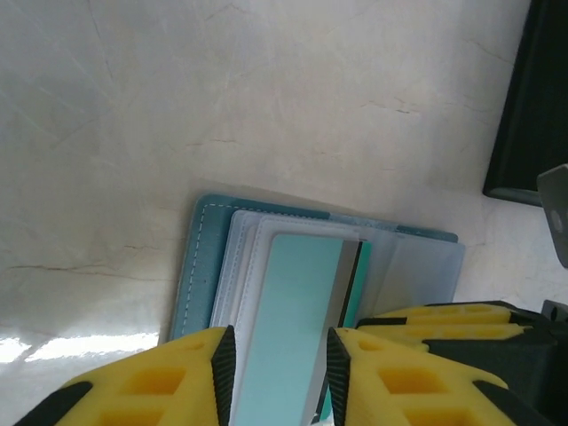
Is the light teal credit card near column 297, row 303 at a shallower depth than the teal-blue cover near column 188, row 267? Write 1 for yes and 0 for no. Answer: 0
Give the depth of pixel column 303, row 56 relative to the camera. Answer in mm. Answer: 126 millimeters
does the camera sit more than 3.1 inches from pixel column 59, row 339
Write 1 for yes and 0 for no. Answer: 1
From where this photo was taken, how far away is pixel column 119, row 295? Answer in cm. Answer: 10.8 centimeters
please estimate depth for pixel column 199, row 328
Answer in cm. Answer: 11.7 centimeters
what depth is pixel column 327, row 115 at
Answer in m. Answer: 0.137 meters
